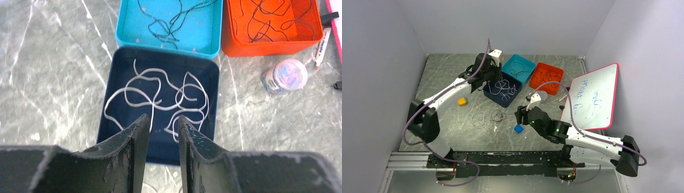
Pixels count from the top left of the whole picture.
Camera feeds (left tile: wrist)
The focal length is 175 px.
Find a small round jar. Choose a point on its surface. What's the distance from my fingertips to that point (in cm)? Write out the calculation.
Where the fingertips would meet: at (163, 118), depth ≈ 14.9 cm
Small round jar: at (285, 75), depth ≈ 31.6 cm
Forward = object depth − fingertip depth = 31.6 − 14.9 = 16.7 cm
Right of the fingertips ≈ 21.6 cm
Down from the fingertips ≈ -5.7 cm
Straight-line distance = √(forward² + right² + down²) = √(16.7² + 21.6² + (-5.7)²) = 27.9 cm
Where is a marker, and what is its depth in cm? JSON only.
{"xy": [321, 48], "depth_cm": 38.4}
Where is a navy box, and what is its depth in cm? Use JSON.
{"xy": [121, 72], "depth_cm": 33.7}
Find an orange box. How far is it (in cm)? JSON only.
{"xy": [262, 46], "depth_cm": 32.6}
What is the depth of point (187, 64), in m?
0.339
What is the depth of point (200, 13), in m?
0.373
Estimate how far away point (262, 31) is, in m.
0.383
